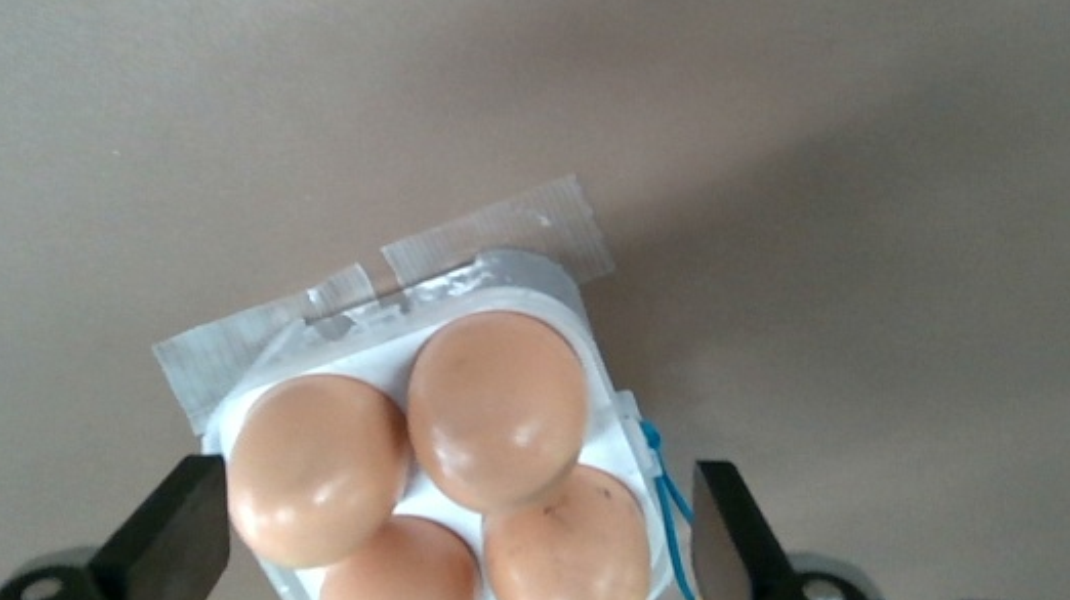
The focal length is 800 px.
<question>A tool is carried from the smooth tan egg near (x=499, y=386) straight over to the small smooth tan-orange oval egg near (x=320, y=453). Does it head left or right in the picture?
Options: right | left</question>
<answer>left</answer>
<question>Pushed sideways the long way to the frame's border, which border does the small smooth tan-orange oval egg near (x=320, y=453) hit, left or right?
Options: left | right</question>
<answer>right</answer>
